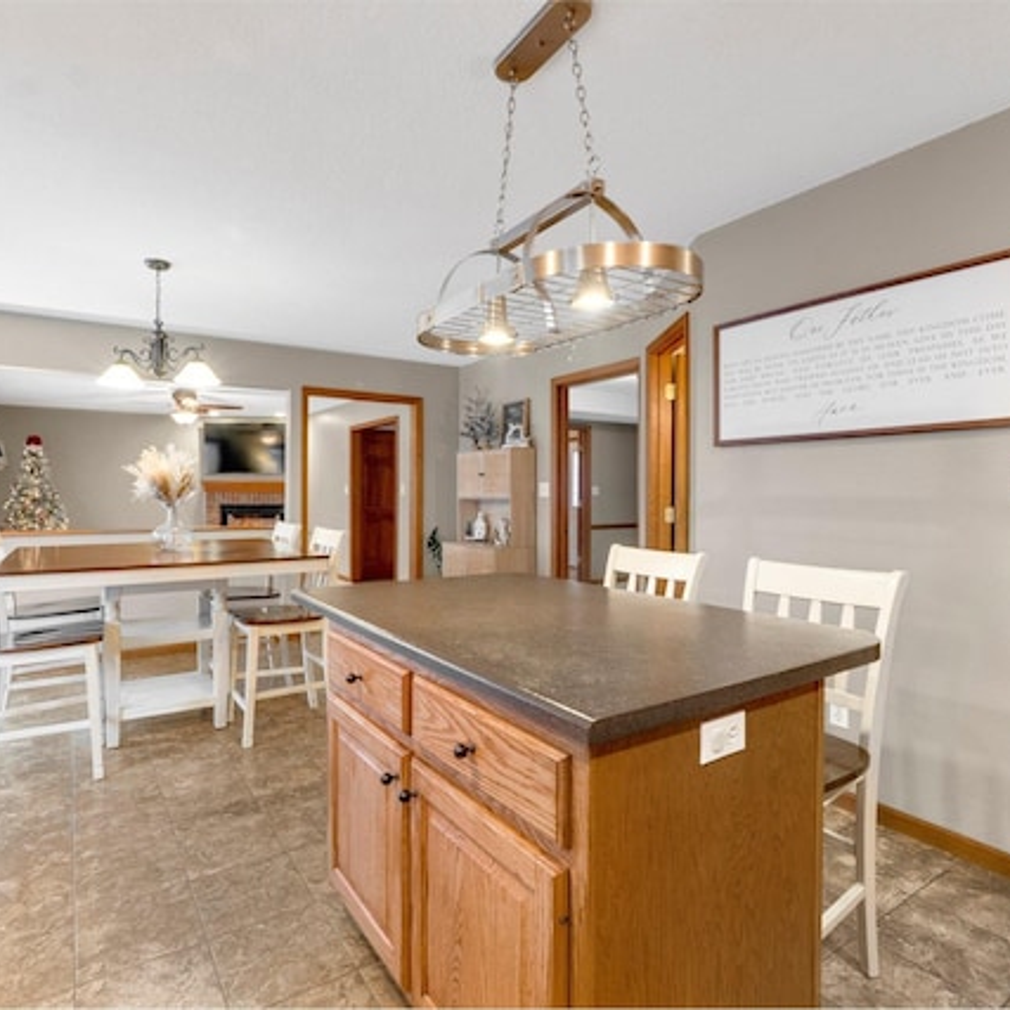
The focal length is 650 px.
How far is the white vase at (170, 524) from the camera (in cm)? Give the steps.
Endpoints: (179, 502), (179, 551)
Physical size ~ 28.1 cm
Size in the image = 551 - 502 = 49 px
Distance from the camera = focal length * physical size / size in the image = 650 * 28.1 / 49 = 372.8 cm
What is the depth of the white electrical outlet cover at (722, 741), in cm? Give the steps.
Endpoints: (744, 712), (699, 764)
Physical size ~ 11.2 cm
Size in the image = sqrt((744 - 699)**2 + (764 - 712)**2) = 69 px
Distance from the camera = focal length * physical size / size in the image = 650 * 11.2 / 69 = 105.5 cm
